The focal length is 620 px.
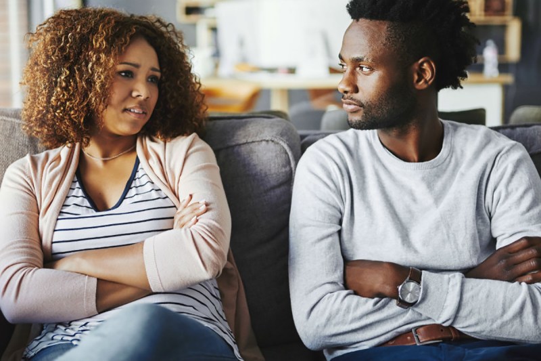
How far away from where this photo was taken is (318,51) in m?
4.14

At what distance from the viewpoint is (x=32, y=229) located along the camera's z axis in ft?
4.52

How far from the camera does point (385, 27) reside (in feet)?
4.90

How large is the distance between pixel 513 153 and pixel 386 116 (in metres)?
0.32

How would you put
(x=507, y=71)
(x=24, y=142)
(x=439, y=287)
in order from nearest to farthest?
(x=439, y=287), (x=24, y=142), (x=507, y=71)

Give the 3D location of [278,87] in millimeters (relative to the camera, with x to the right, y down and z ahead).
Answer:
(57, -688, 4578)

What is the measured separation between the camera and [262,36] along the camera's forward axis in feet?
13.2

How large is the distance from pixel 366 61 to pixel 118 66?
0.60 metres

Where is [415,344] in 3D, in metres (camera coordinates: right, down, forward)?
(0.31, 0.35, 1.34)

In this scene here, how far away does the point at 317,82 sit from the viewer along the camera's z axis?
450 cm

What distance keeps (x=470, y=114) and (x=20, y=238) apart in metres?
1.35

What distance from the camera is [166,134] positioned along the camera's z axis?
5.16 ft

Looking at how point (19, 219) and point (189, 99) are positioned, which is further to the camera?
point (189, 99)

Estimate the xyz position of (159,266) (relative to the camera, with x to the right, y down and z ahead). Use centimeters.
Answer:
(-23, 18, 130)

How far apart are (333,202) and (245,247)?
303mm

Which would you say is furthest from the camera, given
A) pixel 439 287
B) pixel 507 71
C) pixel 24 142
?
pixel 507 71

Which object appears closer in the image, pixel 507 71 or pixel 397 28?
pixel 397 28

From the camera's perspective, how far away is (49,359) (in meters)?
1.26

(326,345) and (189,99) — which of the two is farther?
(189,99)

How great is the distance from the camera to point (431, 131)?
1.55 metres

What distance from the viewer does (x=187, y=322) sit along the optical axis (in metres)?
1.13

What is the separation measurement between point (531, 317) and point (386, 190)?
0.42 metres

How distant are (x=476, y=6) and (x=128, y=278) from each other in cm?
552
